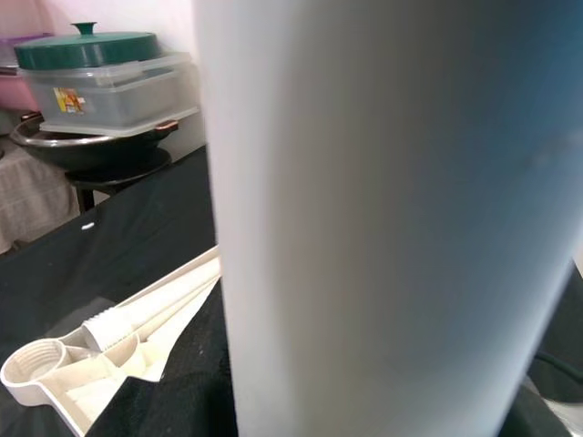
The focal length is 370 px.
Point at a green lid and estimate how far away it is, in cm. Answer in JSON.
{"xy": [92, 54], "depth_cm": 58.6}
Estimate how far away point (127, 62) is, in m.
0.622
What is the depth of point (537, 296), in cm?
6.1
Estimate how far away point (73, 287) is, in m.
0.488
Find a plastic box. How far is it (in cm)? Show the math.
Position in the image: (116, 100)
Opposite edges: (106, 66), (113, 135)
Span in pixels = sqrt((113 - 106)^2 + (135 - 66)^2) = 69 px
Actual span ≈ 10.9 cm
Depth = focal length * actual span / span in pixels = 370 * 10.9 / 69 = 58.4 cm
